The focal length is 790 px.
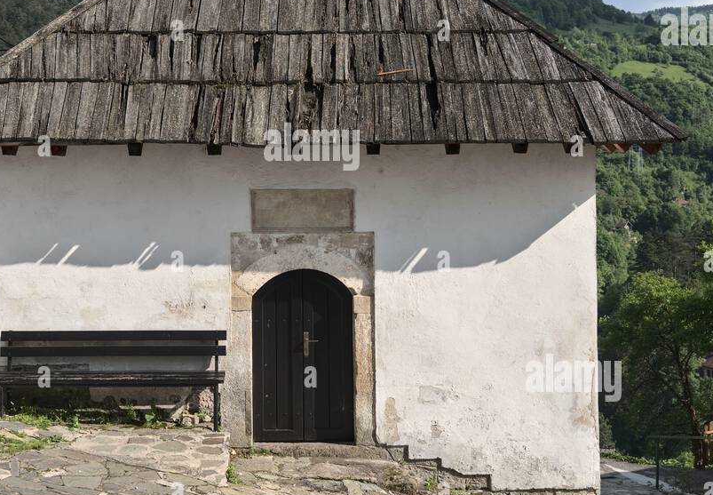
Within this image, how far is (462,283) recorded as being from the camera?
766 cm

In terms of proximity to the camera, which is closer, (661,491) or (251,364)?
(251,364)

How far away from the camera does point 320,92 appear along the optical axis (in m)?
7.22

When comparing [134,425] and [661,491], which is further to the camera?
[661,491]

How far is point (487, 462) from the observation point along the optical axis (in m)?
7.81

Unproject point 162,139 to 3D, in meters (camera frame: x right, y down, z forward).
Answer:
(-1.73, -0.96, 6.88)

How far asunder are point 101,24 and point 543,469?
19.9 ft

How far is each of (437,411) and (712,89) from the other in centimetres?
7148

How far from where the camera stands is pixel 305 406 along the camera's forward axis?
7.77 metres

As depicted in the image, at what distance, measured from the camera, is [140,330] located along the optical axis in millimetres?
7517

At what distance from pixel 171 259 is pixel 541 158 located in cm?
366

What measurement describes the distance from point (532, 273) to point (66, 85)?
15.6 feet

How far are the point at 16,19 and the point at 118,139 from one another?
30.1 meters

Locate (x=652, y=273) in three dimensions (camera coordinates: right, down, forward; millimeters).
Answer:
(13199, 1105, 36220)

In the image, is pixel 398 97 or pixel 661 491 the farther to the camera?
pixel 661 491

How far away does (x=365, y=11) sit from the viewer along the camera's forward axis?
7.75 m

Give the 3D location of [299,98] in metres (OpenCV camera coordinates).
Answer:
(-0.53, -1.38, 7.17)

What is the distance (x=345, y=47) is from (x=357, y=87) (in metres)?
0.50

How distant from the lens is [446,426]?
7742 mm

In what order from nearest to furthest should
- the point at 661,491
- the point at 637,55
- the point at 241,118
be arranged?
the point at 241,118, the point at 661,491, the point at 637,55

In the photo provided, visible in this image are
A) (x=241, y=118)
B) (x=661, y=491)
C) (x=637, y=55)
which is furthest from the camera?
(x=637, y=55)

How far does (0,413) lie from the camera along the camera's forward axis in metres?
7.40

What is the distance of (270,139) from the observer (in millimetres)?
6950
